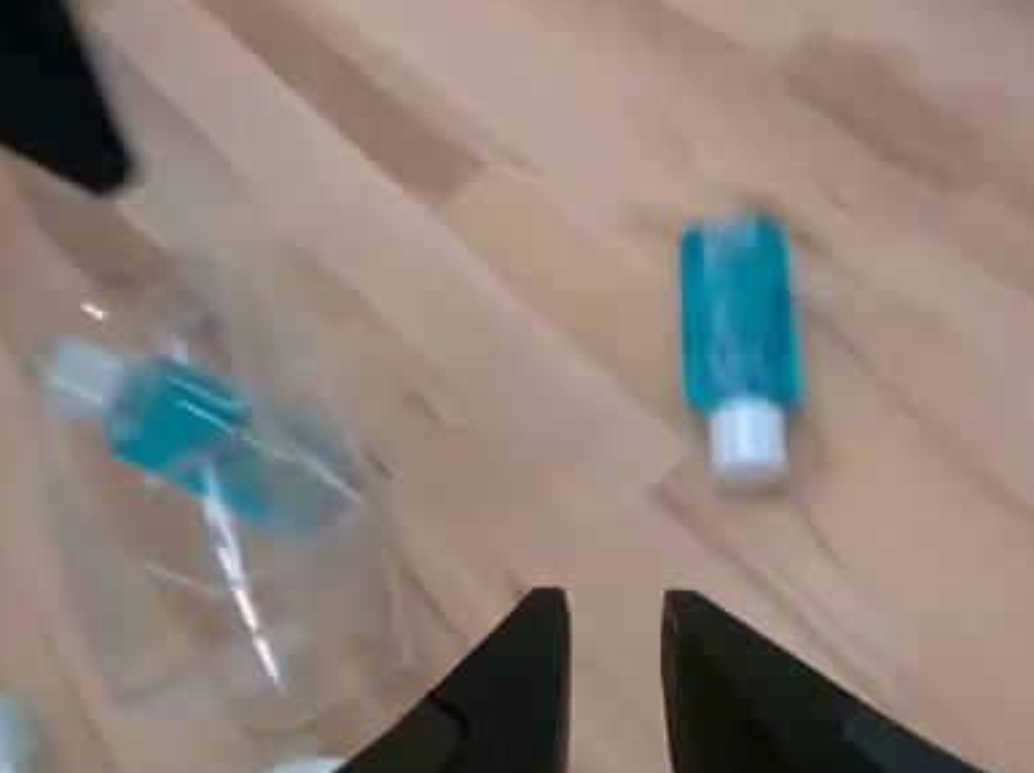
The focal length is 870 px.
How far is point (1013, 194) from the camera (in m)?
0.288
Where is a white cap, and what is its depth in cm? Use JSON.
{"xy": [750, 454], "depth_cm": 26.0}
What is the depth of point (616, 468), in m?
0.291
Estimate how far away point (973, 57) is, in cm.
31.1
